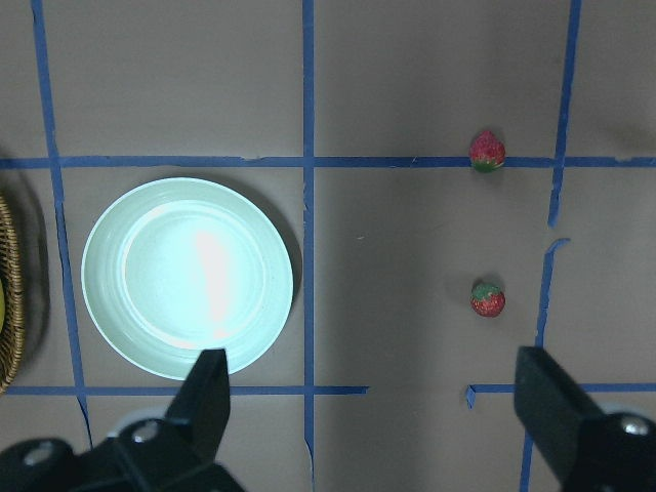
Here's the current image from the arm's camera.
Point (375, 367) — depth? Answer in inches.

Approximately 19.8 in.

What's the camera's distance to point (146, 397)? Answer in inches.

The depth is 19.9 in.

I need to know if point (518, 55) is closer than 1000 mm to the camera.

yes

